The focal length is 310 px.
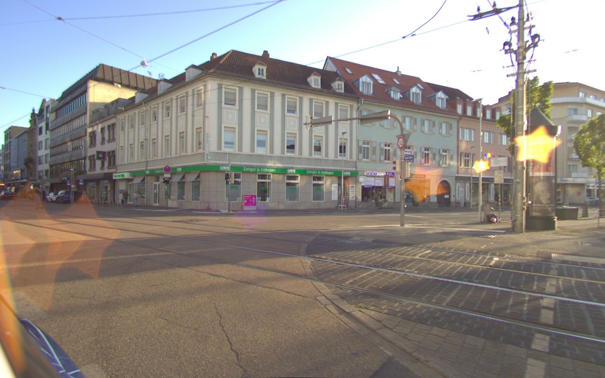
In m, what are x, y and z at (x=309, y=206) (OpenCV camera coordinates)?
(1.14, 1.71, 30.35)

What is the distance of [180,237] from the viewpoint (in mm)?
10044

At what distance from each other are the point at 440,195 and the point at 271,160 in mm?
22328

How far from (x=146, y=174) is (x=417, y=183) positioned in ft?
97.8

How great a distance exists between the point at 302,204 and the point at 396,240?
20419mm

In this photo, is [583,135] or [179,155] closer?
[583,135]

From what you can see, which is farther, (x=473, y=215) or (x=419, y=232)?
(x=473, y=215)

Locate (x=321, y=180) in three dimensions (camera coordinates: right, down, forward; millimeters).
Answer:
(2419, -753, 31691)

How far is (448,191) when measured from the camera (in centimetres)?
3943

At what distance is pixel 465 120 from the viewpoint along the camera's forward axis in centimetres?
3996

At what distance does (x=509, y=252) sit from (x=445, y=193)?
3358 cm

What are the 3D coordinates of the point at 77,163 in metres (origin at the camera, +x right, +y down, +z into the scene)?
(-36.16, -3.91, 51.53)

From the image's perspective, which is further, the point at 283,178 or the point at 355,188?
the point at 355,188

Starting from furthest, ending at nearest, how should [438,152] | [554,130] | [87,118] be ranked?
1. [87,118]
2. [438,152]
3. [554,130]

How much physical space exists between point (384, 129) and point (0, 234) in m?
31.8

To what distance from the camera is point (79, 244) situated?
331 inches

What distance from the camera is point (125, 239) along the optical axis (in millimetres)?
9378

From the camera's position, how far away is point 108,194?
4117 centimetres

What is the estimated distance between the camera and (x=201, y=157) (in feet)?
89.2

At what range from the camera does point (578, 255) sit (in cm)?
744

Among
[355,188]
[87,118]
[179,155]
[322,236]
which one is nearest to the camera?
[322,236]

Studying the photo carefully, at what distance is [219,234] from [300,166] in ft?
65.2

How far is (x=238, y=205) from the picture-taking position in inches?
1078
